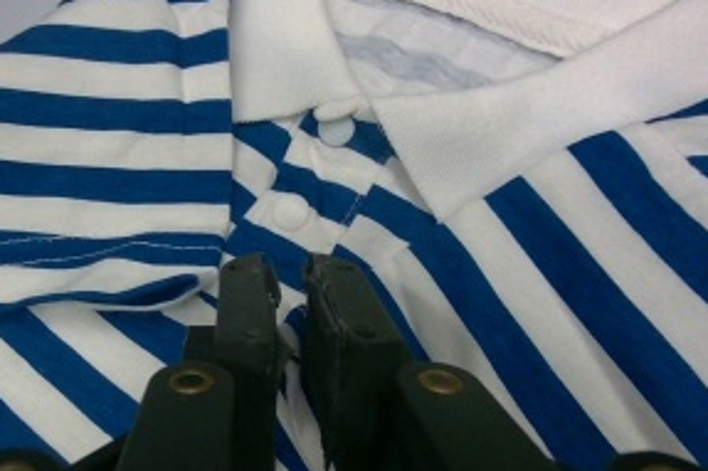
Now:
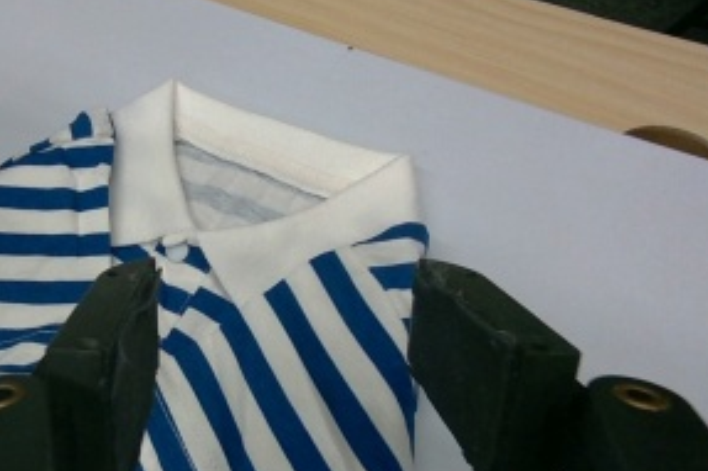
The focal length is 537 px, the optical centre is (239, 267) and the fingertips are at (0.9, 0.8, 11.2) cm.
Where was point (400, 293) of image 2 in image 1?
out of view
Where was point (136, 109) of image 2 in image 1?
out of view
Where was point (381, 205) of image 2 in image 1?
[670, 66]
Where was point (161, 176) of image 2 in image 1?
[304, 21]
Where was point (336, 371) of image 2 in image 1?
[649, 327]
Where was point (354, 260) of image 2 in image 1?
[655, 145]
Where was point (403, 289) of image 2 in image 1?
out of view
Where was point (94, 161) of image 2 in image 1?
out of view
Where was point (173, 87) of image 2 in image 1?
out of view
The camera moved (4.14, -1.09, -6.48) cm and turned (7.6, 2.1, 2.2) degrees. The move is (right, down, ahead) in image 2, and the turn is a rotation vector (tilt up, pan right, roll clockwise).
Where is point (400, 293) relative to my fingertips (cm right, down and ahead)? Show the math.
In image 1: out of view, so can't triangulate
Depth ≈ 16.8 cm
Right of the camera = (x - centre x) * depth / focal length = (400 - 239) * 16.8 / 537 = 5.0 cm
Down from the camera = (y - centre y) * depth / focal length = (293 - 267) * 16.8 / 537 = 0.8 cm
From the fingertips = (right, down, depth) - fingertips = (5.0, 0.8, 16.8) - (0.9, 0.8, 11.2) = (4.1, 0.0, 5.6) cm
Would the fingertips close on that exact spot? no
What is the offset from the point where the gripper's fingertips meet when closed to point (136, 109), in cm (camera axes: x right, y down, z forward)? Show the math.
In image 1: out of view, so can't triangulate
Depth ≈ 23.3 cm
Right of the camera = (x - centre x) * depth / focal length = (136 - 239) * 23.3 / 537 = -4.5 cm
Down from the camera = (y - centre y) * depth / focal length = (109 - 267) * 23.3 / 537 = -6.9 cm
From the fingertips = (right, down, depth) - fingertips = (-4.5, -6.9, 23.3) - (0.9, 0.8, 11.2) = (-5.4, -7.7, 12.1) cm
Would the fingertips close on that exact spot? no
